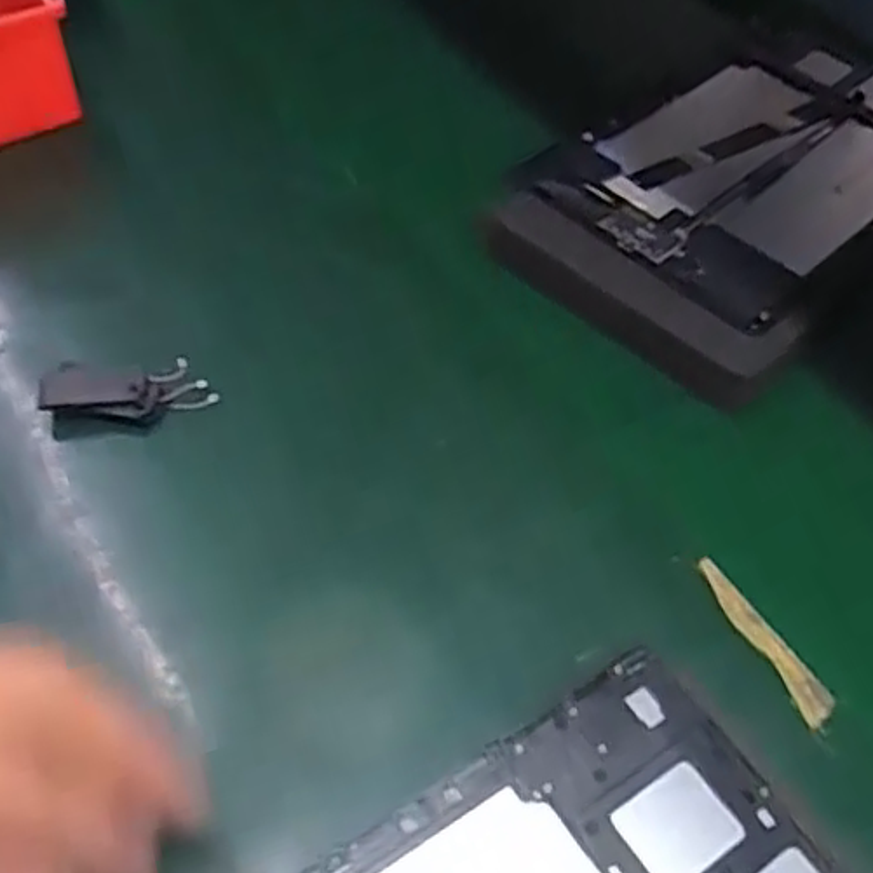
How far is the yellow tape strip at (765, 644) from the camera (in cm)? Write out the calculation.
Opposite edges: (703, 557), (828, 722)
Real size ≈ 7.6 cm
Apparent size = √((828 − 703)² + (722 − 557)²) = 207 px
Focal length ≈ 990 px
Distance = focal length × real size ÷ apparent size = 990 × 7.6 ÷ 207 = 36.3 cm
